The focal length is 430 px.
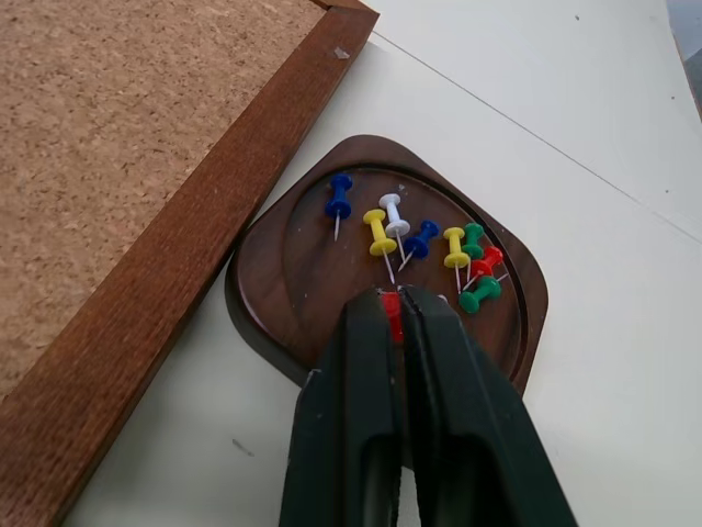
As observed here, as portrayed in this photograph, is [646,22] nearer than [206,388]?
No

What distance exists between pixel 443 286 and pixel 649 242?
15.8 cm

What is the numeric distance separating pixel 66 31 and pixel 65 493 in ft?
0.379

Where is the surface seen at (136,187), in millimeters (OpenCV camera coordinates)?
(-51, -19, 104)

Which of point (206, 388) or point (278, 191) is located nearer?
point (206, 388)

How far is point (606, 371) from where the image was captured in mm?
162

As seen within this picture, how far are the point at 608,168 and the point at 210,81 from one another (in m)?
0.222

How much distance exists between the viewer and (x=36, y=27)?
113mm

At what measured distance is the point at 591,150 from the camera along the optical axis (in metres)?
0.245

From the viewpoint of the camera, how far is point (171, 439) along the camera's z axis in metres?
0.091

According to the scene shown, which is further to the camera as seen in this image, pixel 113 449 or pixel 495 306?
pixel 495 306

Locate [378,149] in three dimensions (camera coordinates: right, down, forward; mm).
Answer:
(11, -40, 148)

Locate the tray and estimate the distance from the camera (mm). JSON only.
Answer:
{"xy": [269, 276], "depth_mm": 108}

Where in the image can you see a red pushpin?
[389,313]

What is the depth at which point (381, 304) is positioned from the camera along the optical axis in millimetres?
90

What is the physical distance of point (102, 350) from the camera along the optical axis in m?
0.082

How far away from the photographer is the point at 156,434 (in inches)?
3.55

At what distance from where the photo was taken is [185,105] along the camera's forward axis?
121mm

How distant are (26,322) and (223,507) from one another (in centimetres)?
5.3
